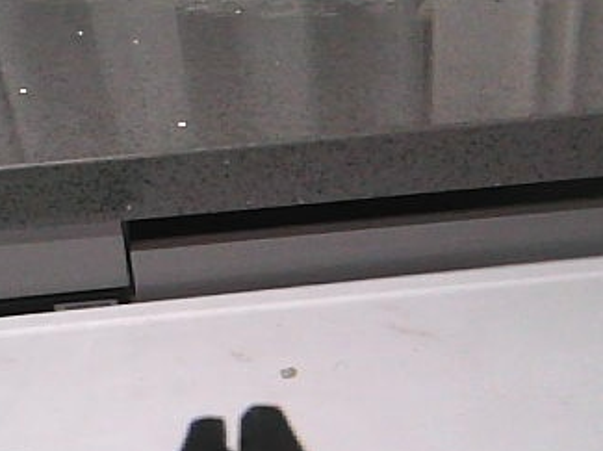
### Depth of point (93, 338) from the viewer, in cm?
52 centimetres

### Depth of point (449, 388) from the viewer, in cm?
47 centimetres

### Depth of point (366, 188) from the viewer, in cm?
54 centimetres

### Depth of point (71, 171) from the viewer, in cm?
51 centimetres

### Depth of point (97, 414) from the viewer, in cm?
45 centimetres

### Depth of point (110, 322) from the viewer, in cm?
54 centimetres

